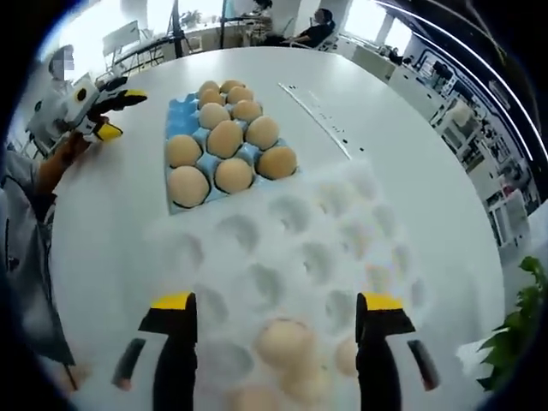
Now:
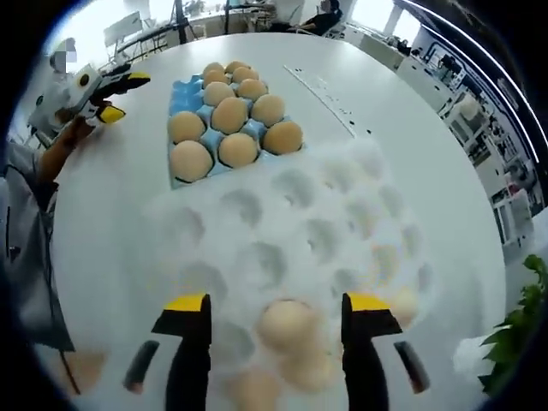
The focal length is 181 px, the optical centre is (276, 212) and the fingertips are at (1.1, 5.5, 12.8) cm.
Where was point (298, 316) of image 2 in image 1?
[294, 335]
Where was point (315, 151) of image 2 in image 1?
[309, 176]
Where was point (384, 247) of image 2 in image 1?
[377, 267]
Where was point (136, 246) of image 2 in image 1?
[135, 266]
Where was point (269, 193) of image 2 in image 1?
[265, 218]
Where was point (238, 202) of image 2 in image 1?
[235, 227]
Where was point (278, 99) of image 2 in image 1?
[272, 122]
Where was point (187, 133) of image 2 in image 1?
[183, 157]
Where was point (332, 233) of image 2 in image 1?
[327, 255]
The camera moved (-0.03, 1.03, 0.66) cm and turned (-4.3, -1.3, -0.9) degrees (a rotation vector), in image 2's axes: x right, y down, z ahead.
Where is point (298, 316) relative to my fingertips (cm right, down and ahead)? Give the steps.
In image 1: (294, 335)
Lens distortion: too large to triangulate
Depth ≈ 11.5 cm
Right of the camera ≈ 1.6 cm
Down from the camera ≈ 7.6 cm
From the fingertips = (right, down, depth) - fingertips = (1.6, 7.6, 11.5) - (1.1, 5.5, 12.8) = (0.5, 2.1, -1.3) cm
Between the fingers? no
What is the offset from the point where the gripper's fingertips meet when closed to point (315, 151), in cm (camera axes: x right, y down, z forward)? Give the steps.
In image 1: (309, 176)
Lens distortion: too large to triangulate
Depth ≈ 18.4 cm
Right of the camera ≈ 4.2 cm
Down from the camera ≈ -6.6 cm
From the fingertips = (right, down, depth) - fingertips = (4.2, -6.6, 18.4) - (1.1, 5.5, 12.8) = (3.1, -12.1, 5.6) cm
Between the fingers? no
